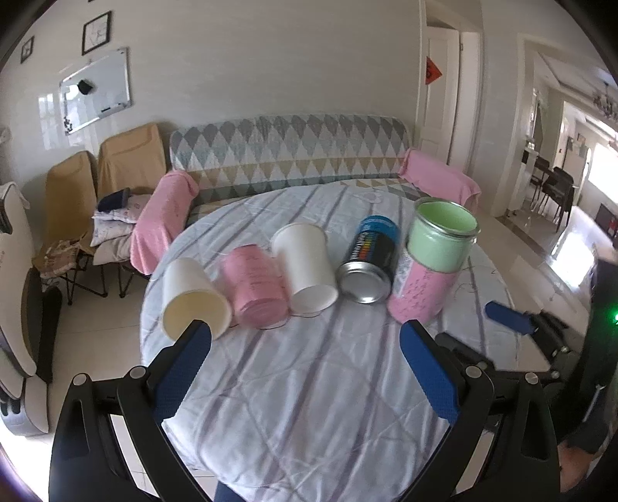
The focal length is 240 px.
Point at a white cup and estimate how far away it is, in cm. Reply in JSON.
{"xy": [306, 266], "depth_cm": 24.5}
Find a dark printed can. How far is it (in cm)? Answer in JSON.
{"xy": [368, 266], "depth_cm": 24.2}
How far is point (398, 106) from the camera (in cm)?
149.2
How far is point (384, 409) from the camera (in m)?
0.171
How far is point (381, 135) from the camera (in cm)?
139.6
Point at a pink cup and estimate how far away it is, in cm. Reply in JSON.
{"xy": [256, 291], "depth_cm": 22.2}
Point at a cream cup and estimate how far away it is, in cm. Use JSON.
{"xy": [192, 297], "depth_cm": 20.3}
